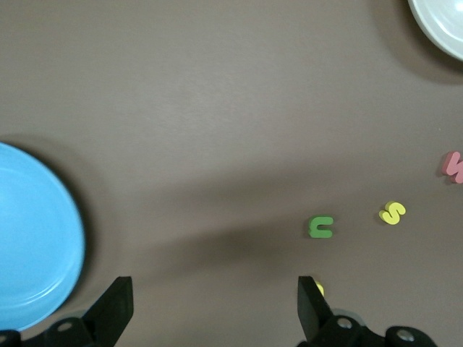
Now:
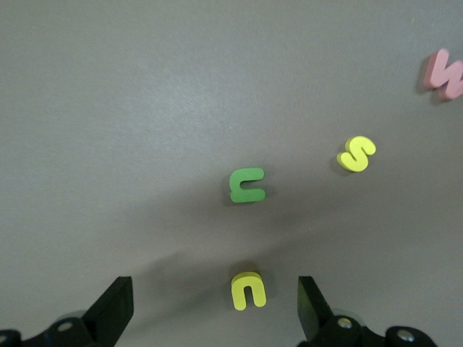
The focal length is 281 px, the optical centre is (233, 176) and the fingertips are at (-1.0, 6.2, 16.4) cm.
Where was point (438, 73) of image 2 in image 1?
[452, 166]
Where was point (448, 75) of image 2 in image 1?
[458, 169]
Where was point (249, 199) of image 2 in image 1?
[321, 236]
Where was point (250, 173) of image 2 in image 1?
[324, 220]
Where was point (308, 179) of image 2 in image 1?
[359, 225]
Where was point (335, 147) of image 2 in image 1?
[378, 206]
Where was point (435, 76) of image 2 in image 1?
[449, 168]
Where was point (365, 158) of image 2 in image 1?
[398, 217]
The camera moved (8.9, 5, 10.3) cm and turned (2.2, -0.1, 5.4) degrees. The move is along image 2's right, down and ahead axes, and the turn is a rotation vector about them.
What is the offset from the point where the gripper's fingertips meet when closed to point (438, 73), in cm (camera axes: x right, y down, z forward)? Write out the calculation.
In image 1: (452, 166)
Lens distortion: small
With the camera's turn undone = (452, 166) rotated by (-2.2, 0.1, -5.4) degrees = (451, 156)
Parallax in y = 156 - 73 = 83 px
Pixels from centre = 156 - 176 = -20 px
Depth = (focal length * move down - pixels from centre * move ahead) / parallax = (281 * 5 - (-20) * 10.3) / 83 = (1405 - (-206)) / 83 = 1611 / 83 = 19.4 cm
Right of the camera ≈ 14.3 cm
Down from the camera ≈ -7.2 cm
From the fingertips = (right, down, depth) - fingertips = (14.3, -7.2, 19.4) - (-1.0, 6.2, 16.4) = (15.3, -13.4, 3.0) cm
Would closing now pinch that exact spot? no
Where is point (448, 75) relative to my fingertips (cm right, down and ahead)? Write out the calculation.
In image 1: (458, 169)
Lens distortion: small
With the camera's turn undone = (458, 169) rotated by (-2.2, 0.1, -5.4) degrees = (457, 159)
Parallax in y = 159 - 75 = 84 px
Pixels from centre = 159 - 176 = -17 px
Depth = (focal length * move down - pixels from centre * move ahead) / parallax = (281 * 5 - (-17) * 10.3) / 84 = (1405 - (-175.1)) / 84 = 1580.1 / 84 = 18.8 cm
Right of the camera = (x - centre x) * depth / focal length = (448 - 233) * 18.8 / 281 = 14.4 cm
Down from the camera = (y - centre y) * depth / focal length = (75 - 176) * 18.8 / 281 = -6.8 cm
From the fingertips = (right, down, depth) - fingertips = (14.4, -6.8, 18.8) - (-1.0, 6.2, 16.4) = (15.4, -13.0, 2.4) cm
Would closing now pinch that exact spot? no
